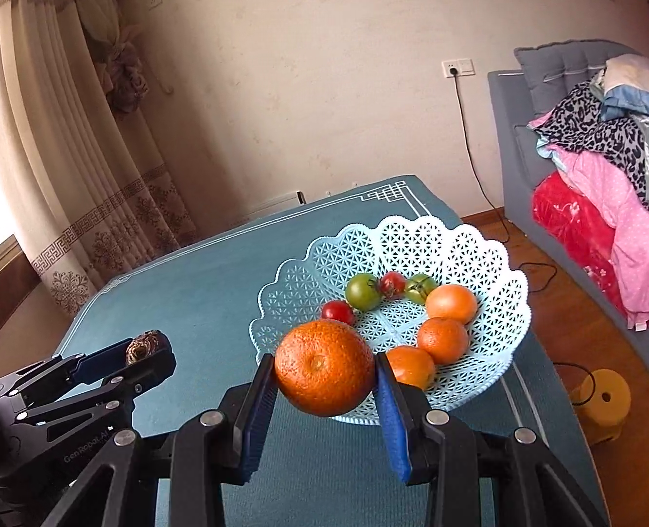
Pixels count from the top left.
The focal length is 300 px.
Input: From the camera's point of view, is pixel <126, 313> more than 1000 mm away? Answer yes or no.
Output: no
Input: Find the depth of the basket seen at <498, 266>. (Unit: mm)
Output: about 217 mm
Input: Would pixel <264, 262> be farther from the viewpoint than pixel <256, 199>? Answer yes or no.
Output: no
